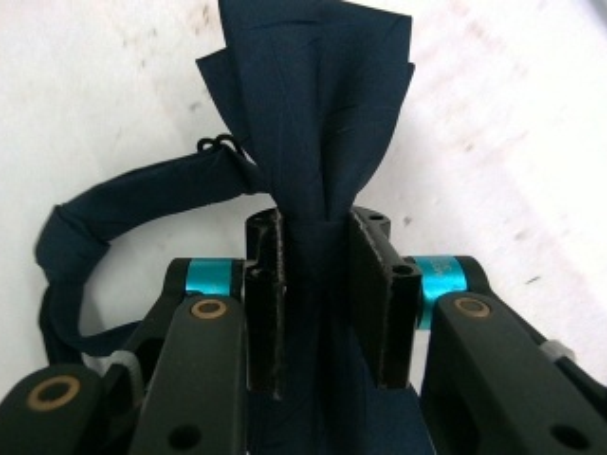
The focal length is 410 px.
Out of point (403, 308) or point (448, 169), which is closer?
point (403, 308)

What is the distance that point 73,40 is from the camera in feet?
0.502

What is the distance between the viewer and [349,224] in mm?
103

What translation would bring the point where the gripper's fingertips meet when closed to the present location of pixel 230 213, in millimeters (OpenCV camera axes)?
(-25, -11, 28)

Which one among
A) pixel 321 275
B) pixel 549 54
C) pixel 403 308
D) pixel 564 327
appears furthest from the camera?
pixel 549 54

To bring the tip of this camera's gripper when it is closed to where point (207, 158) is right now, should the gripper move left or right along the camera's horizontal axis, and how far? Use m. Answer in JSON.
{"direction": "left", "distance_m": 0.028}

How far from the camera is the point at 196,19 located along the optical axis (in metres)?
0.157

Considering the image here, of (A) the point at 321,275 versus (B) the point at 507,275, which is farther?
(B) the point at 507,275

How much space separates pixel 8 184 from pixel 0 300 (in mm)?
41

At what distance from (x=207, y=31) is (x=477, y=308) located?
0.139m

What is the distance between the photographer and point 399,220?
0.143m

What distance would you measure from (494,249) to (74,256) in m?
0.141

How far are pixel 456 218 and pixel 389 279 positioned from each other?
3.00 inches

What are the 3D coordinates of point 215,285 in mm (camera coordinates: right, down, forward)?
(-17, 11, 80)

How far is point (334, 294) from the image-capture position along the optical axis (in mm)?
105

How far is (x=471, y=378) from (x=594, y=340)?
0.347 feet

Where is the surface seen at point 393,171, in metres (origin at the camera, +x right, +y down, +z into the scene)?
(0.031, -0.020, 0.147)

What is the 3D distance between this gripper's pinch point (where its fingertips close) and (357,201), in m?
0.039

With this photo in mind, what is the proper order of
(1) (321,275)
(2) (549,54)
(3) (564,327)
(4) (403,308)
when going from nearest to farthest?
1. (4) (403,308)
2. (1) (321,275)
3. (3) (564,327)
4. (2) (549,54)

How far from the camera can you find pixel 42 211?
0.139 metres

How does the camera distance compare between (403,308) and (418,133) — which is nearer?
(403,308)

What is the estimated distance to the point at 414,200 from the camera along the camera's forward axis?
145mm

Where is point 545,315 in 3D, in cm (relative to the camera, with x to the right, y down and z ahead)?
(7.8, 2.9, 13.9)

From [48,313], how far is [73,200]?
39mm

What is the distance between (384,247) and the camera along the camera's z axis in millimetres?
87

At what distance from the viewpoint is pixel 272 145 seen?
3.80 inches

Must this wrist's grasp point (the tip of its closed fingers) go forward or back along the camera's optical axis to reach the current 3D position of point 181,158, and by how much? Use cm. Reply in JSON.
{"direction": "forward", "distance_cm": 2.7}
